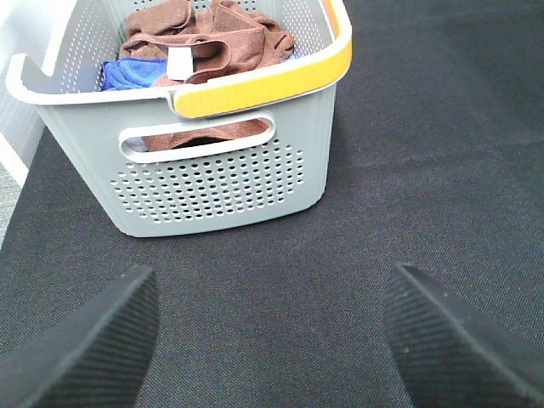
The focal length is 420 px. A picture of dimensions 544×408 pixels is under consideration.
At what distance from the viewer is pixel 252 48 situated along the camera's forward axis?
1.678 ft

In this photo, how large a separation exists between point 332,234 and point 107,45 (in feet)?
1.261

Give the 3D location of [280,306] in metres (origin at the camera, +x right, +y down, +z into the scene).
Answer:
(0.009, 0.110, 0.382)

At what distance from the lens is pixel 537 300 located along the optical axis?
37.2 centimetres

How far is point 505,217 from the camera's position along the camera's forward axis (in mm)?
431

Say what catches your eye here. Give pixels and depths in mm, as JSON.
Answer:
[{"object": "crumpled brown towel", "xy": [217, 43], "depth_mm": 466}, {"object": "grey basket", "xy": [222, 182], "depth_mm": 379}, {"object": "black mat", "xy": [408, 170], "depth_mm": 480}]

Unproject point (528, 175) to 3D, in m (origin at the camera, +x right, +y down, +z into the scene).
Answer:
(0.282, -0.011, 0.464)

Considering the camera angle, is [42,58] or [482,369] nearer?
[482,369]

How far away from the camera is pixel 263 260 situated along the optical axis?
0.414 meters

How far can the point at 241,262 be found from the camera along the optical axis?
1.362 feet

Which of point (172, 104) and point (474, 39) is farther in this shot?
point (474, 39)

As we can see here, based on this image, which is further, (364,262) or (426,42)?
(426,42)

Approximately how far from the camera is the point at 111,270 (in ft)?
1.370

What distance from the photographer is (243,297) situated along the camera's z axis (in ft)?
1.280

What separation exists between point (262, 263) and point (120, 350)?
0.323 metres

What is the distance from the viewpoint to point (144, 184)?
1.205ft

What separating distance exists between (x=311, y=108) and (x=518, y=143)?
30.2 centimetres

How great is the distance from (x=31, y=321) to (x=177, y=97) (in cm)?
26.0
